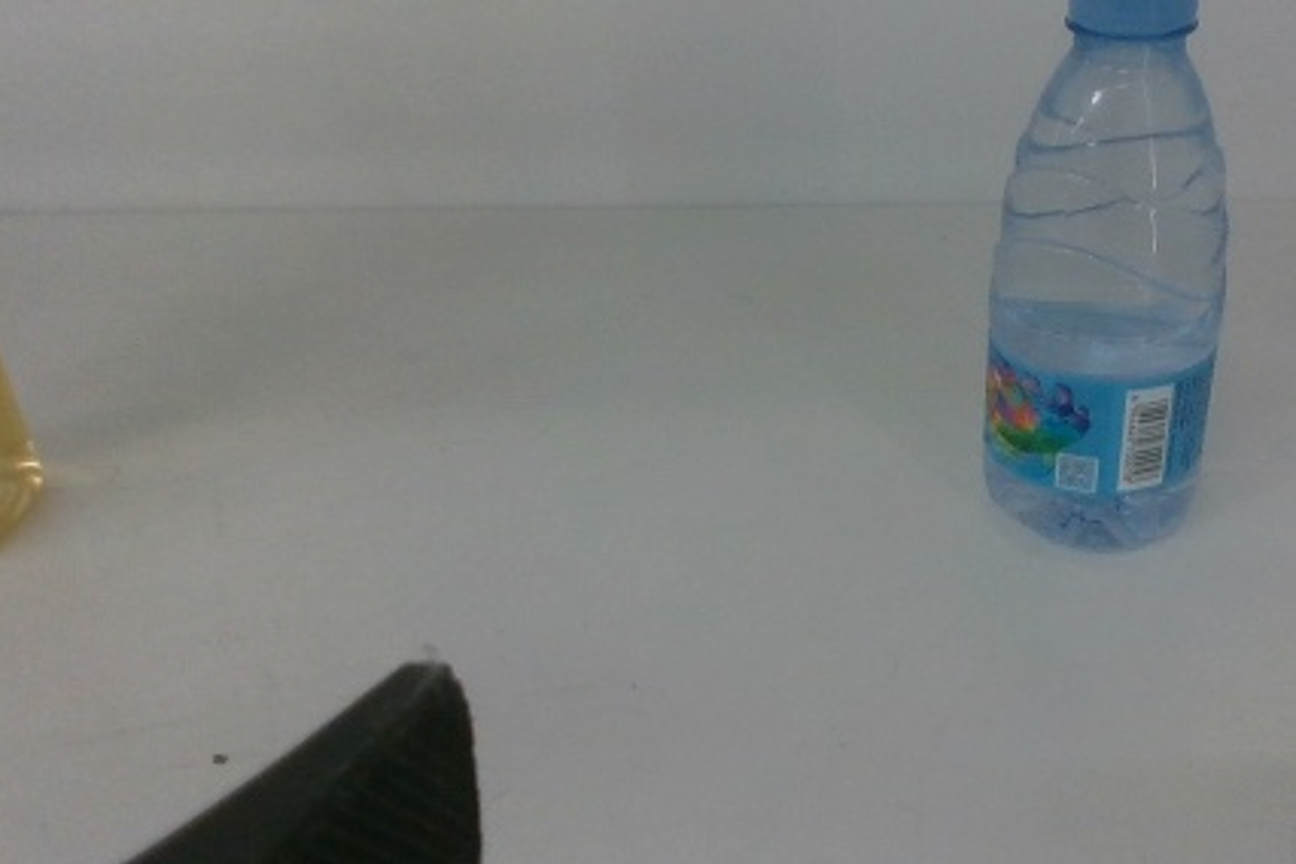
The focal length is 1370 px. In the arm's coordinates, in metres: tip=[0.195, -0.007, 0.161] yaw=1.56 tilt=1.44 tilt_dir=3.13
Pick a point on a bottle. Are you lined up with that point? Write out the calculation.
Bottle: at (1108, 269)
Spot straight below the gripper: below the picture
Error right in the picture: about 0.067 m
Error up in the picture: about 0.244 m
Picture right, in the arm's axes = (cos(yaw), sin(yaw)) = (cos(1.56), sin(1.56)) = (0.011, 1.000)
Picture up, in the arm's axes = (-sin(yaw), cos(yaw)) = (-1.000, 0.011)
Move = error right * picture right + error up * picture up = 0.067 * (0.011, 1.000) + 0.244 * (-1.000, 0.011) = (-0.243, 0.070) m
Target = tip + move = (0.195, -0.007) + (-0.243, 0.070) = (-0.048, 0.063) m
Length of the move = sqrt((-0.243)^2 + 0.070^2) = 0.253 m
Lined up (within 0.02 m)? 0.253 >= 0.02, so no
